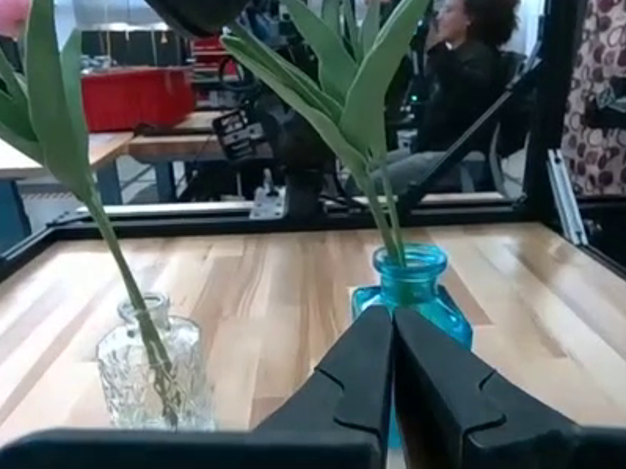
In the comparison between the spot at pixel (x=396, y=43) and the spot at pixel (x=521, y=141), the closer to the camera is the spot at pixel (x=396, y=43).
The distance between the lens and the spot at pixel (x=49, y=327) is 51 centimetres.
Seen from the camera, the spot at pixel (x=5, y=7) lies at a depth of 33 centimetres.
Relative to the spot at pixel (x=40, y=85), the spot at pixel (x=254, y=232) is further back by 54 centimetres.
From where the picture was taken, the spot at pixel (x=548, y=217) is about 74 centimetres away.
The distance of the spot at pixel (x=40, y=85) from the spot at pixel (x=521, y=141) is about 68 centimetres.
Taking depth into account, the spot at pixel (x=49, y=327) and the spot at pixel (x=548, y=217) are 66 centimetres apart.
